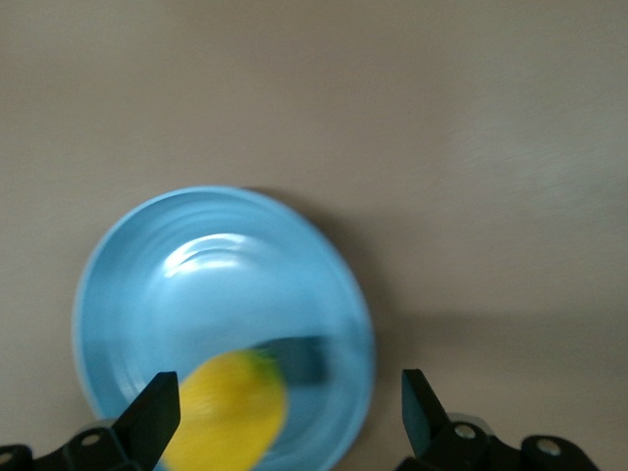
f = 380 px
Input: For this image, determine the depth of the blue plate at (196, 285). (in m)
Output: 0.25 m
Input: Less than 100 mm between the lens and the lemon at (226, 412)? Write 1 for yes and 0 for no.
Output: 0
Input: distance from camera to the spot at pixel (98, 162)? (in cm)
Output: 27 cm
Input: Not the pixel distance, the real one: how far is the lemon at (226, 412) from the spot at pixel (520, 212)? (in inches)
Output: 7 in
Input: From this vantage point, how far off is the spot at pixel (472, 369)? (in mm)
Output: 216 mm
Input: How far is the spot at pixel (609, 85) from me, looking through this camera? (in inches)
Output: 7 in
